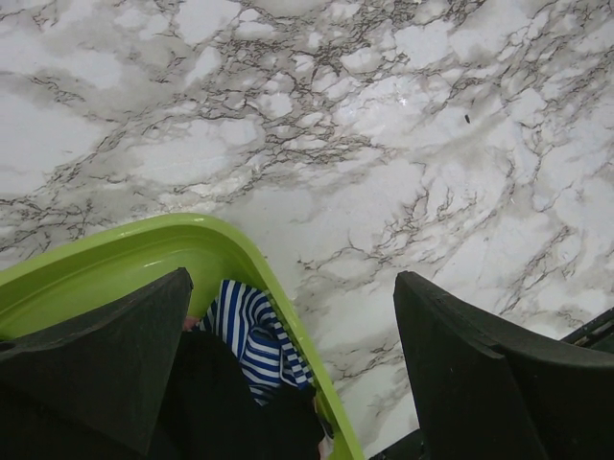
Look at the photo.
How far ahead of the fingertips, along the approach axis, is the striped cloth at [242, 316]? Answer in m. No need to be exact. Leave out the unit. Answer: 0.06
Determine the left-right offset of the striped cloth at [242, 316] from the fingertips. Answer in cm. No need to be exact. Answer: left 5
